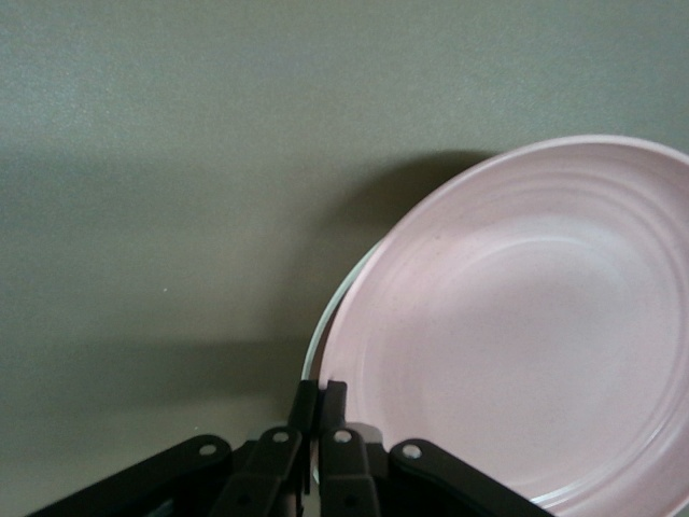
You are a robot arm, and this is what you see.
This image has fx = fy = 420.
[request] Could you estimate how far the beige plate at (495, 334) is from the camera? Report lengths in cm. Return JSON.
[reply] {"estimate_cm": 19.5}
[request] Of the two, the spot at (617, 383) and the spot at (477, 25), which is closest to the camera? Return JSON.
[reply] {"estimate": "spot at (477, 25)"}
[request] Could you check if the spot at (361, 40) is closer to the camera than 7 centimeters? Return JSON.
[reply] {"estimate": false}
[request] What is the depth value of the spot at (262, 167)? Report lengths in cm. Return JSON.
[reply] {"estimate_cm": 17.3}
[request] How far back from the lens is the spot at (190, 25)? Report lengths in cm. Return JSON.
[reply] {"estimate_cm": 15.6}
